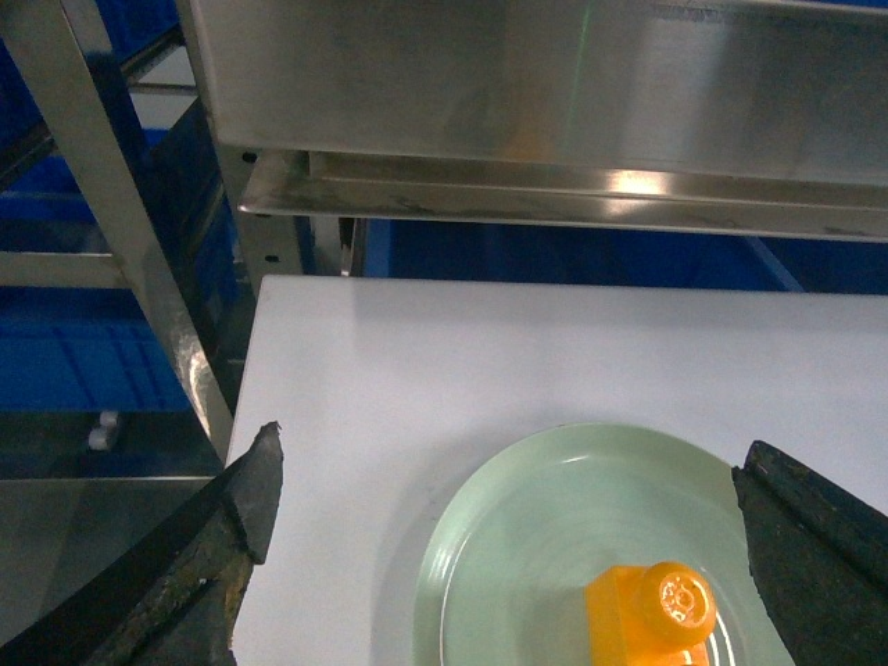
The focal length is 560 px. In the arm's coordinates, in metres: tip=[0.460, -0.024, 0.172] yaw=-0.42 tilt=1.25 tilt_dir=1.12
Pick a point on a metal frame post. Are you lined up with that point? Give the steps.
Metal frame post: pixel (111, 208)
Going straight down, the gripper lands at: (447, 660)
Offset right in the picture ≈ -0.234 m
Offset up in the picture ≈ 0.280 m
Picture right, in the arm's axes = (cos(yaw), sin(yaw)) = (cos(-0.42), sin(-0.42)) = (0.913, -0.408)
Picture up, in the arm's axes = (-sin(yaw), cos(yaw)) = (0.408, 0.913)
Move = offset right * picture right + offset up * picture up = -0.234 * (0.913, -0.408) + 0.280 * (0.408, 0.913) = (-0.099, 0.351) m
Target = tip + move = (0.460, -0.024) + (-0.099, 0.351) = (0.361, 0.327) m
Distance to move = sqrt((-0.099)^2 + 0.351^2) = 0.365 m
Lined up (within 0.02 m)? 0.365 >= 0.02, so no
